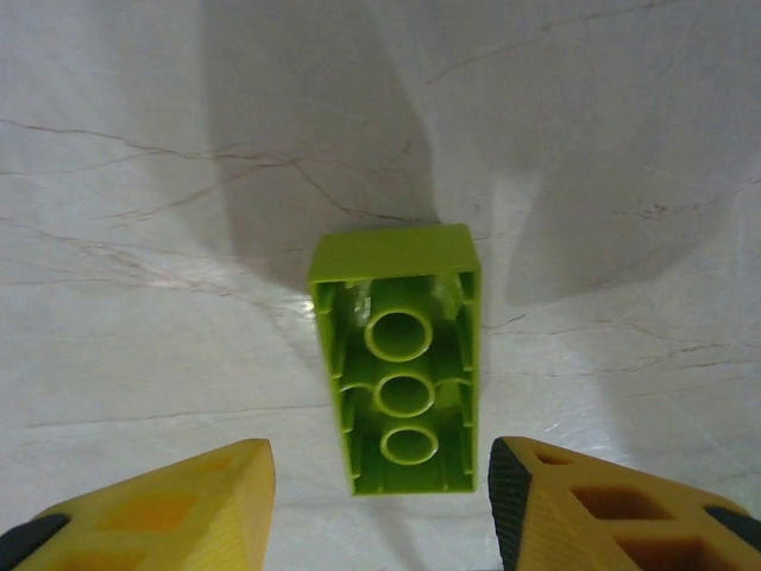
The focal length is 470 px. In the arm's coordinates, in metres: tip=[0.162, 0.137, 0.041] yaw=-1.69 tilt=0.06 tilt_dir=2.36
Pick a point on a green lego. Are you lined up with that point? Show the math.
Green lego: at (404, 375)
Where the gripper would land: (383, 415)
Gap right in the image ≈ 0.005 m
Gap up in the image ≈ 0.013 m
Image right, in the arm's axes = (cos(yaw), sin(yaw)) = (cos(-1.69), sin(-1.69)) = (-0.119, -0.993)
Image up, in the arm's axes = (-sin(yaw), cos(yaw)) = (0.993, -0.119)
Move = gap right × image right + gap up × image up = 0.005 × (-0.119, -0.993) + 0.013 × (0.993, -0.119) = (0.012, -0.007) m
Target = tip + move = (0.162, 0.137) + (0.012, -0.007) = (0.174, 0.130) m
Length of the move = √(0.012² + (-0.007)²) = 0.014 m
Lined up (within 0.02 m)? 0.014 < 0.02, so yes
